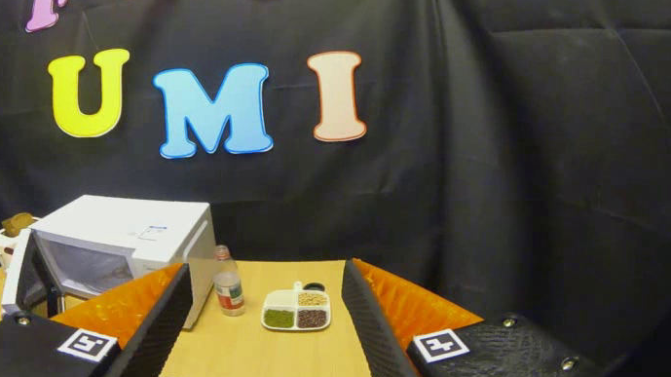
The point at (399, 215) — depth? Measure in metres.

0.970

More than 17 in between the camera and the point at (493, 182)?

yes

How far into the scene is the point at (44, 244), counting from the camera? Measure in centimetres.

49.1

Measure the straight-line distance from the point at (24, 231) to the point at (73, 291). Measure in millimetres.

224

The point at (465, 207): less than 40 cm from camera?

no

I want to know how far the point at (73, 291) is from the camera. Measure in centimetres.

55.6

